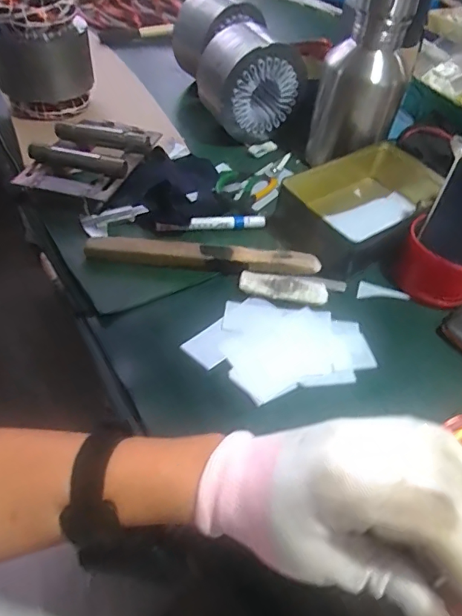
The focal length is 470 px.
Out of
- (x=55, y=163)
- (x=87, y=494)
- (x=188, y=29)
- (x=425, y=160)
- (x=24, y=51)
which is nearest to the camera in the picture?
(x=87, y=494)

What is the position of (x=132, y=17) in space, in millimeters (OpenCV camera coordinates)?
(-240, -709, 1150)

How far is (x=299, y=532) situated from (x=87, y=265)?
42.4 centimetres

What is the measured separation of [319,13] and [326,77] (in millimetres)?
974

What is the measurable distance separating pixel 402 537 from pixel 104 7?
1.341 meters

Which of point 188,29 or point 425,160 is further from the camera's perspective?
point 188,29

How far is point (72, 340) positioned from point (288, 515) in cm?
168.8

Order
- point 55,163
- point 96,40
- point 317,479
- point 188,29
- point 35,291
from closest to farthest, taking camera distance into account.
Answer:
point 317,479, point 55,163, point 188,29, point 96,40, point 35,291

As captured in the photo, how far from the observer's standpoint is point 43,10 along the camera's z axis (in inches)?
26.83

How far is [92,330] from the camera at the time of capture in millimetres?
518

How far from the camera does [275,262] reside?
0.573 metres

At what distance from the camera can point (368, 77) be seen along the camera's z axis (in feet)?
2.207

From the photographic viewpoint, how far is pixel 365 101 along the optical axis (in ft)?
2.272

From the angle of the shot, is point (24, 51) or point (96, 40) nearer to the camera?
point (24, 51)

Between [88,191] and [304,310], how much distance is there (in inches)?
12.38

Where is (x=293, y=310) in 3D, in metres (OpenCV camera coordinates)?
(0.073, 0.003, 0.550)

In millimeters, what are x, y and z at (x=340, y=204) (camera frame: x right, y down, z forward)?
(166, -157, 713)

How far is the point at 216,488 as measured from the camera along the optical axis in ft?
0.865

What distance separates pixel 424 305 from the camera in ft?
1.899

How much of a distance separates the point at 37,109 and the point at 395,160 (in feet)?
1.910

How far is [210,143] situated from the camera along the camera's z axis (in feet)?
2.900

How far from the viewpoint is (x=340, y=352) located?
1.698 feet
